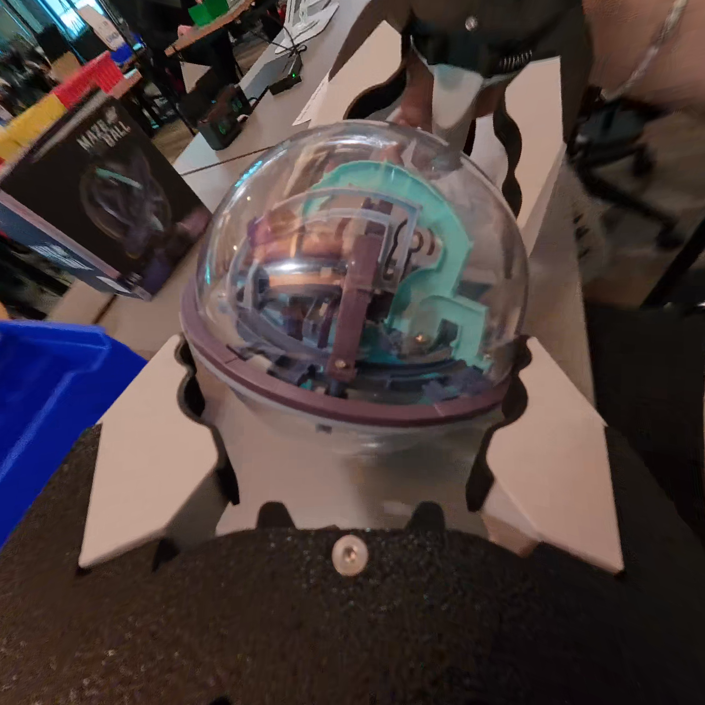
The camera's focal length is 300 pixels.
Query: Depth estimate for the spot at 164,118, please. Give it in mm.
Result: 4271mm
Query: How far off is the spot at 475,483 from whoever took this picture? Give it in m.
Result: 0.073m
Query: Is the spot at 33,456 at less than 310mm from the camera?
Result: yes
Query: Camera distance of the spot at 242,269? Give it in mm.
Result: 98mm
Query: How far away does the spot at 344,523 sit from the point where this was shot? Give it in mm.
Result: 185mm
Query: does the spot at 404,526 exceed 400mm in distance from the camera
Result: no
